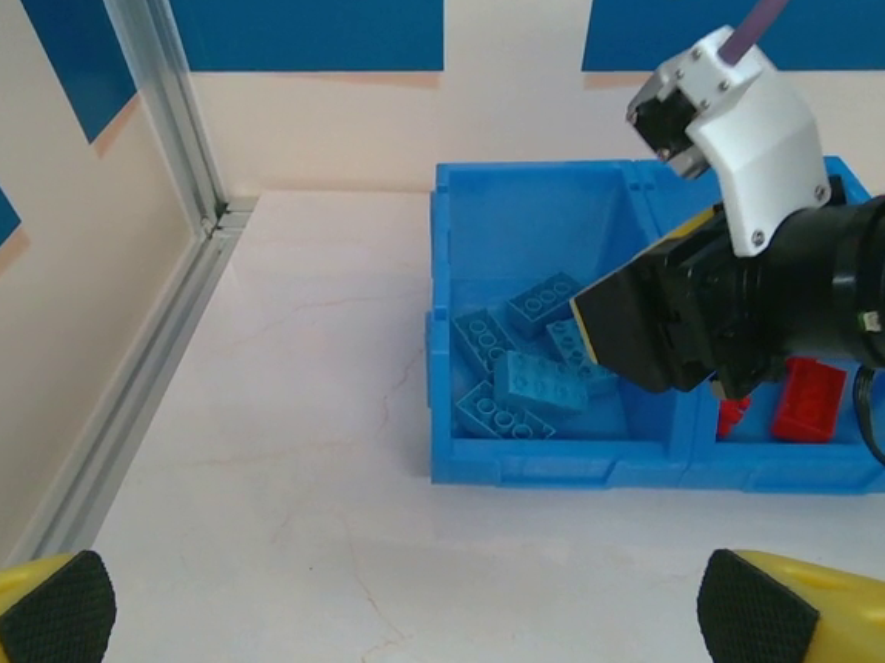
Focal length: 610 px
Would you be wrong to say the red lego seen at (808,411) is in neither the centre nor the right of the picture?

yes

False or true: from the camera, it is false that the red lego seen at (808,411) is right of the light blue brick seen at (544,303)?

false

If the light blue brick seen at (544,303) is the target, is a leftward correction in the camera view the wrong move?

yes

